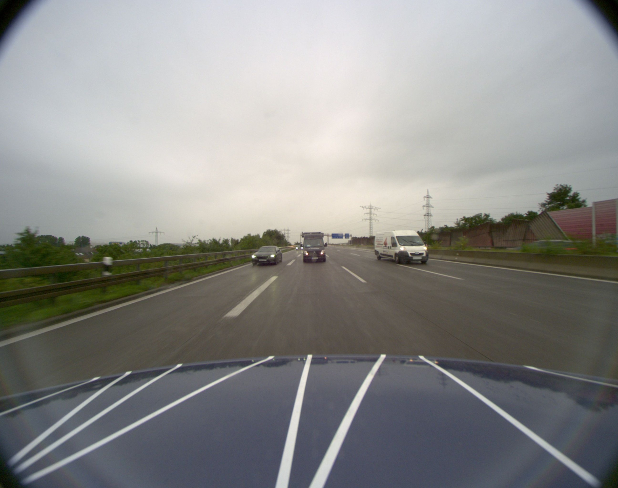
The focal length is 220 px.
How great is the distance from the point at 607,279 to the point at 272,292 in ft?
39.2

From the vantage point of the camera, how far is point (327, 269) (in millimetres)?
13853

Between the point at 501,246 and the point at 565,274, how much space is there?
33135 mm

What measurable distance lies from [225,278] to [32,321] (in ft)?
22.2

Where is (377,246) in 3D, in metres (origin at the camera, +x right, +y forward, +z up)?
(6.00, 19.28, -0.02)

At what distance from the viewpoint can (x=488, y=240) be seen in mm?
39530

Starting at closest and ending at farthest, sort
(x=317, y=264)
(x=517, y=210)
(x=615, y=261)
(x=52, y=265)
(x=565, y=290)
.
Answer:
(x=565, y=290)
(x=615, y=261)
(x=52, y=265)
(x=317, y=264)
(x=517, y=210)

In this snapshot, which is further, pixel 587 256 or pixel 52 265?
pixel 52 265

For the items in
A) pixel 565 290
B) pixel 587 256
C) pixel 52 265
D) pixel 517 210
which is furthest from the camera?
pixel 517 210

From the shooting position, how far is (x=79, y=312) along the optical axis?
5.41m

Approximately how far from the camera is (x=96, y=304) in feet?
20.1

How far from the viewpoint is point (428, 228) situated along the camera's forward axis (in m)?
79.1

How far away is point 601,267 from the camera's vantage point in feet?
26.1

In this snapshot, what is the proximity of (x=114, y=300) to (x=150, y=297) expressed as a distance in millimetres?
1075

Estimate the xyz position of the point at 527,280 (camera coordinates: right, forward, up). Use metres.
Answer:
(8.49, 8.48, -1.34)

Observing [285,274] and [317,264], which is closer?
[285,274]

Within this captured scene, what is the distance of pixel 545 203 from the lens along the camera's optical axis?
36.0 m

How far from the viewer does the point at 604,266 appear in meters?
7.90

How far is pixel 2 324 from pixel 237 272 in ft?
30.1

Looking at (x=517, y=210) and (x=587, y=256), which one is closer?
(x=587, y=256)

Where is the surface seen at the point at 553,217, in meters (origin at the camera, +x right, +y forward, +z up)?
(32.26, 28.78, 3.78)

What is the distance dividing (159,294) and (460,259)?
17.9m

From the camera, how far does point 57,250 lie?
40.0 feet
